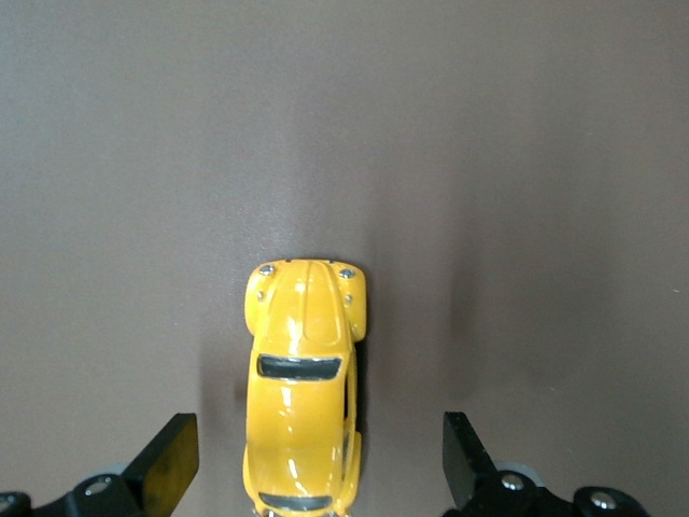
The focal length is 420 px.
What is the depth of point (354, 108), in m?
0.18
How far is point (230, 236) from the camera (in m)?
0.18
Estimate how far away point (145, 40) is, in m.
0.18
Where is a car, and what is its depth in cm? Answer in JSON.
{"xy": [306, 366], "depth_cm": 14.4}
